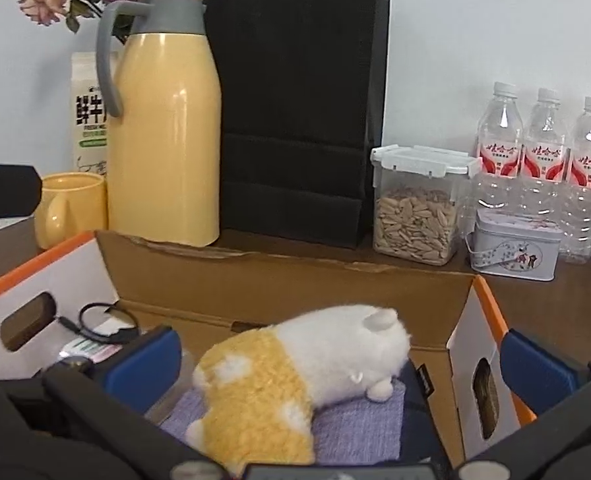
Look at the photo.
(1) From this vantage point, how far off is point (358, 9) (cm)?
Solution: Along the camera's viewing axis, point (358, 9) is 52.8 cm out.
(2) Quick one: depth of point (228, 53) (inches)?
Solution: The camera is separated from point (228, 53) by 24.3 in.
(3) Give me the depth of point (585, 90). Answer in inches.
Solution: In camera coordinates, point (585, 90) has a depth of 22.1 in.
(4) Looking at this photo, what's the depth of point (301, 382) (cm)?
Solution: Point (301, 382) lies at roughly 24.7 cm from the camera.
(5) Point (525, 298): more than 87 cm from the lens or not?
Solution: No
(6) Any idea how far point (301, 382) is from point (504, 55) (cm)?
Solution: As the crow flies, point (301, 382) to point (504, 55) is 54.5 cm.
